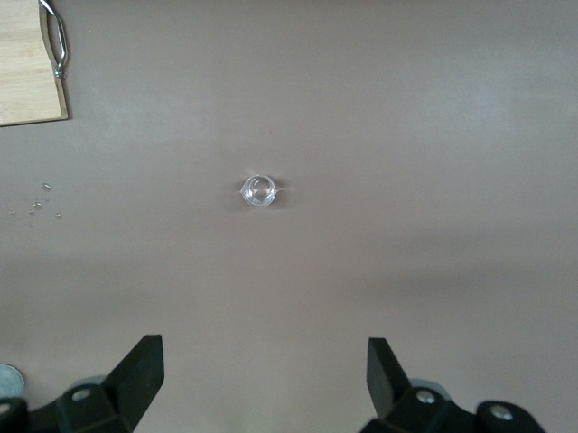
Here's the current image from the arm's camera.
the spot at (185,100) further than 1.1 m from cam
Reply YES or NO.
NO.
